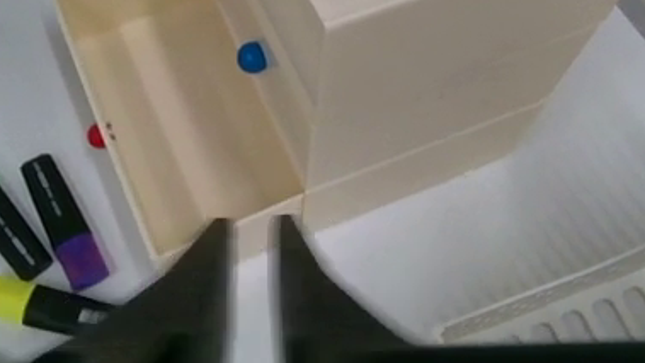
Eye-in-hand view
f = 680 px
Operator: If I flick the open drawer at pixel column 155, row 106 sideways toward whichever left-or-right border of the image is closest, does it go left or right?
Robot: left
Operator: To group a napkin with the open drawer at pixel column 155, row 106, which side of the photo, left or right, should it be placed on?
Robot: left
